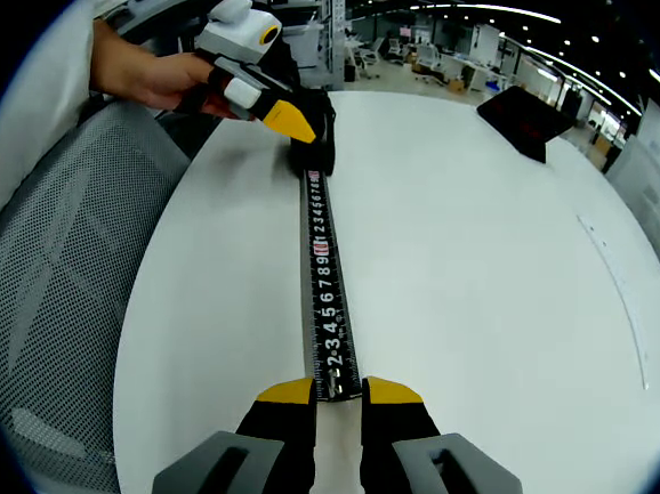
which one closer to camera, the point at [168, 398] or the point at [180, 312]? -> the point at [168, 398]
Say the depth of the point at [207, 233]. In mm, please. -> 212 millimetres
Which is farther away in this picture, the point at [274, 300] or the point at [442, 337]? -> the point at [274, 300]
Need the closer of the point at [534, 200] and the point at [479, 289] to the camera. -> the point at [479, 289]
